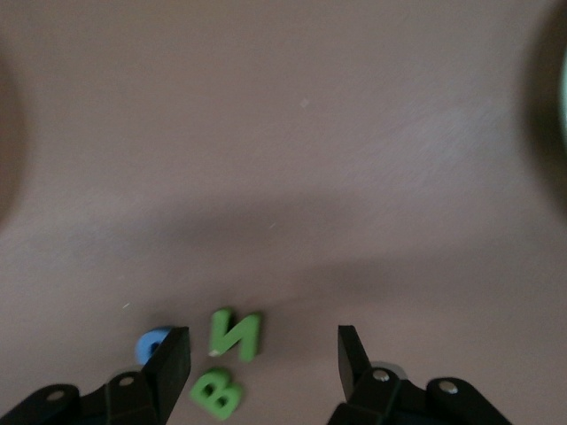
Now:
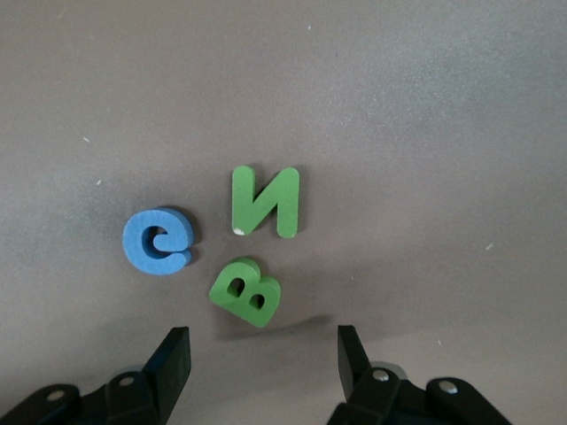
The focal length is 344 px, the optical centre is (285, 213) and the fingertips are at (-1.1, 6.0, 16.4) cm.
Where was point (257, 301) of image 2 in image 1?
[222, 400]
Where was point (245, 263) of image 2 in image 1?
[217, 373]
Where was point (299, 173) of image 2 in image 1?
[260, 318]
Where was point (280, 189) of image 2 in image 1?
[244, 329]
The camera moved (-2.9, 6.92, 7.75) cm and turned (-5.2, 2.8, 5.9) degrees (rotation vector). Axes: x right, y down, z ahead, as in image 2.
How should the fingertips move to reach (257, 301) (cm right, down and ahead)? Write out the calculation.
Match in image 1: (222, 400)
Lens distortion: small
With the camera's turn undone = (222, 400) rotated by (5.2, -2.8, -5.9) degrees = (225, 369)
Disparity in y = 369 - 301 = 68 px
Pixels from centre = 369 - 213 = 156 px
Depth = (focal length × move down - pixels from centre × move ahead) / disparity = (344 × 6.92 - 156 × 7.75) / 68 = (2380.48 - 1209) / 68 = 1171.48 / 68 = 17.2 cm
Right of the camera = (x - centre x) × depth / focal length = (257 - 285) × 17.2 / 344 = -1.4 cm
Down from the camera = (y - centre y) × depth / focal length = (301 - 213) × 17.2 / 344 = 4.4 cm
Offset = (right, down, depth) - fingertips = (-1.4, 4.4, 17.2) - (-1.1, 6.0, 16.4) = (-0.3, -1.6, 0.8) cm
If I closed now, would that point be between the fingertips? maybe
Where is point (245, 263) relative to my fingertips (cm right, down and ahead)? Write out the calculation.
Match in image 1: (217, 373)
Lens distortion: small
With the camera's turn undone = (217, 373) rotated by (5.2, -2.8, -5.9) degrees = (217, 345)
Disparity in y = 345 - 263 = 82 px
Pixels from centre = 345 - 213 = 132 px
Depth = (focal length × move down - pixels from centre × move ahead) / disparity = (344 × 6.92 - 132 × 7.75) / 82 = (2380.48 - 1023) / 82 = 1357.48 / 82 = 16.6 cm
Right of the camera = (x - centre x) × depth / focal length = (245 - 285) × 16.6 / 344 = -1.9 cm
Down from the camera = (y - centre y) × depth / focal length = (263 - 213) × 16.6 / 344 = 2.4 cm
Offset = (right, down, depth) - fingertips = (-1.9, 2.4, 16.6) - (-1.1, 6.0, 16.4) = (-0.8, -3.6, 0.2) cm
If I closed now, would that point be between the fingertips? no
